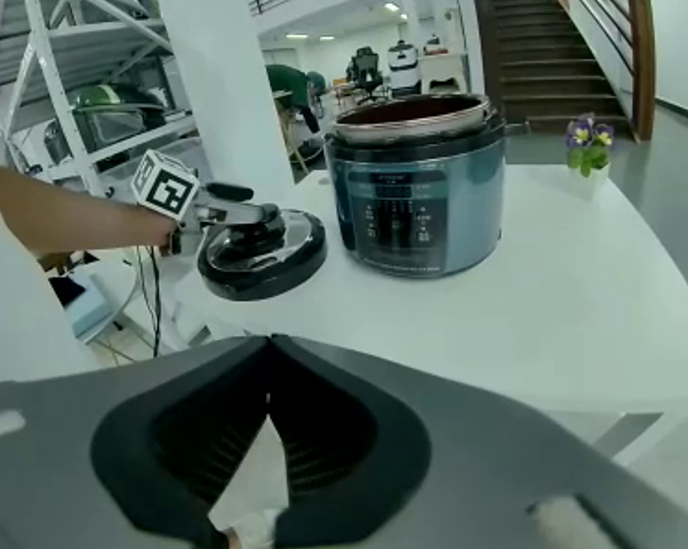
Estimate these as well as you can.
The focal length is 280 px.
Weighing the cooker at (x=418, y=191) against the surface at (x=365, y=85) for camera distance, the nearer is the cooker at (x=418, y=191).
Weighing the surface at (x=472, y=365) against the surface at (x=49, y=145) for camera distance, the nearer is the surface at (x=472, y=365).
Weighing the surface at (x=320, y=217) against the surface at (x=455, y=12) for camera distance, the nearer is the surface at (x=320, y=217).
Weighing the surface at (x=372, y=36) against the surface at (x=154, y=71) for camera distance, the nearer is the surface at (x=154, y=71).
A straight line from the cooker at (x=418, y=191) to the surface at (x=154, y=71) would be 7.60m long.
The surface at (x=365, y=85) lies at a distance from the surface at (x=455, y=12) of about 3.25m.
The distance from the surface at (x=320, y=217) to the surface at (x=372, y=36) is 7.70m.
